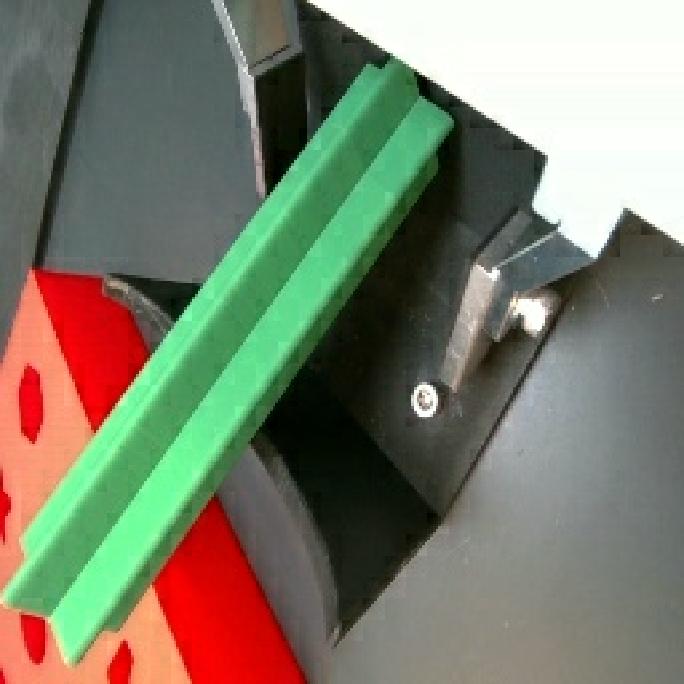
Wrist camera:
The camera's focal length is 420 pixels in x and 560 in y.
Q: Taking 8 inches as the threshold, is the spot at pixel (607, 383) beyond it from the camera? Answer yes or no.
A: No.
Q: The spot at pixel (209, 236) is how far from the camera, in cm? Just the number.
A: 22.9
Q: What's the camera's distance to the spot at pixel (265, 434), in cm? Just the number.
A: 13.2
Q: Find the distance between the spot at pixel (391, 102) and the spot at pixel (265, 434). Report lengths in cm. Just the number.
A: 8.6
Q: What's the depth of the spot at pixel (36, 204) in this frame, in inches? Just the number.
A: 12.5
